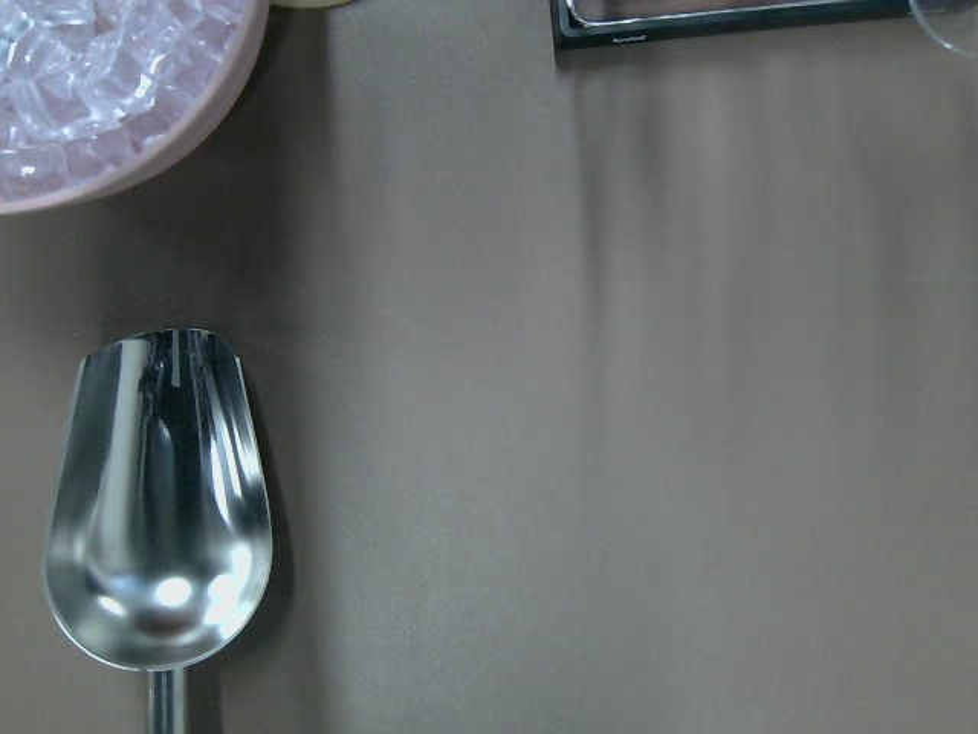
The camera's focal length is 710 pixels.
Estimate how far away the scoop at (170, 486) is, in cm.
31.0
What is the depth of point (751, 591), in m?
0.37
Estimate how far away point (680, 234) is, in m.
0.35
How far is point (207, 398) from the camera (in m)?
0.32
